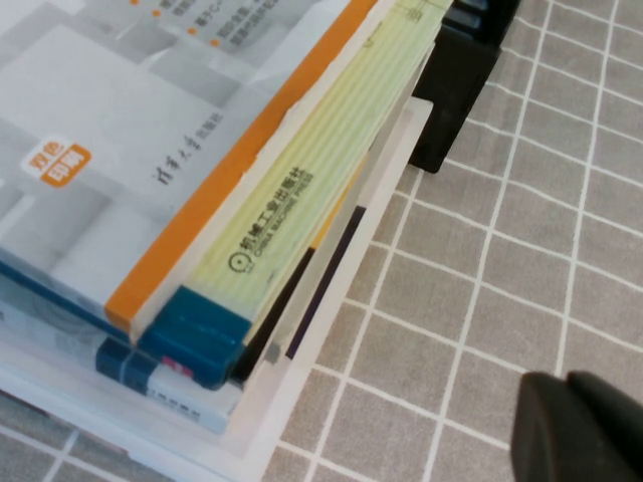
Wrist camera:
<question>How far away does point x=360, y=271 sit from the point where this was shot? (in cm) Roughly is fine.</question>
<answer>31 centimeters</answer>
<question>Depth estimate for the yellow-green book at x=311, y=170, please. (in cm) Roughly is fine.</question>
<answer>19 centimeters</answer>
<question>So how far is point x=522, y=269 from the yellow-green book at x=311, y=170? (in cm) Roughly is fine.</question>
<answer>18 centimeters</answer>
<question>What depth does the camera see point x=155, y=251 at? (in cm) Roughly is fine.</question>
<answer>16 centimeters</answer>
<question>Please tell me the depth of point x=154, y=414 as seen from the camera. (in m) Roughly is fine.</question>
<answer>0.22 meters</answer>
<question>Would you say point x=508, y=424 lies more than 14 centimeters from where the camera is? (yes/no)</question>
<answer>Yes</answer>
